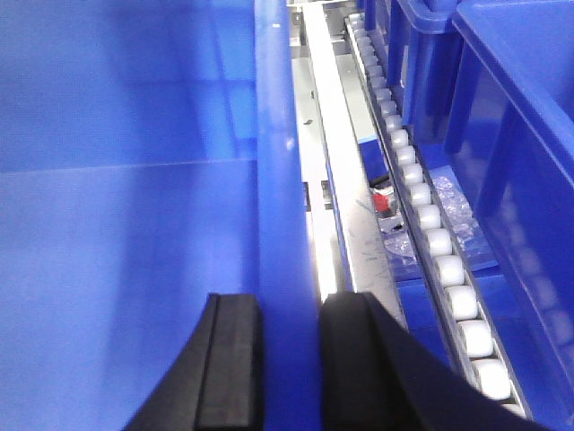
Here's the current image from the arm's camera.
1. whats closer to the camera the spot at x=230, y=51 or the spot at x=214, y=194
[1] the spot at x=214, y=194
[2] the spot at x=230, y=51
2
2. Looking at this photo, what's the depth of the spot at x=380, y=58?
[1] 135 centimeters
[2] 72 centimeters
2
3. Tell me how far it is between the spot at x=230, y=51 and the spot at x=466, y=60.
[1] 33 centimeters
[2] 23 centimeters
2
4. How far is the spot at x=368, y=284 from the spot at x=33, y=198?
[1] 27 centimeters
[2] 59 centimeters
1
